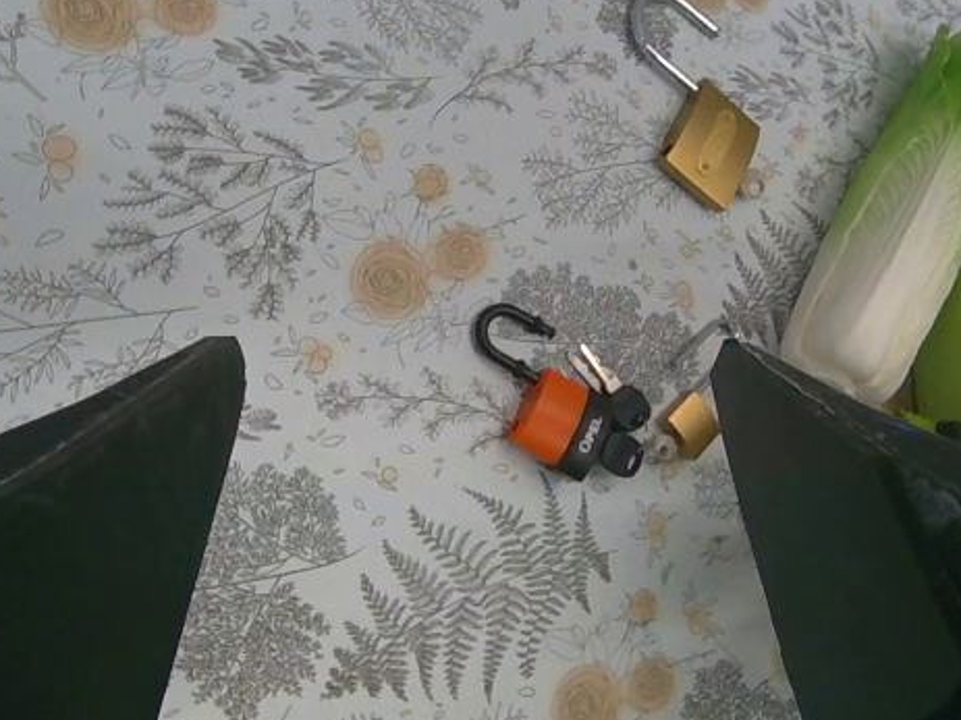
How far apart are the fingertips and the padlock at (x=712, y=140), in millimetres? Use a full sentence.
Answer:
Right now, the padlock at (x=712, y=140) is 370 millimetres from the gripper tips.
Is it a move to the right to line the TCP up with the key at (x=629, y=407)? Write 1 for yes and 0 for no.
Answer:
1
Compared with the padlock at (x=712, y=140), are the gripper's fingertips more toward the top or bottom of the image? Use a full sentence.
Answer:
The gripper's fingertips are closer to the bottom edge than the padlock at (x=712, y=140).
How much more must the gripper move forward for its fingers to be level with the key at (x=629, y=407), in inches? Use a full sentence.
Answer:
In the pointing direction, the distance still to close between the jaws and the key at (x=629, y=407) is 5.3 inches.
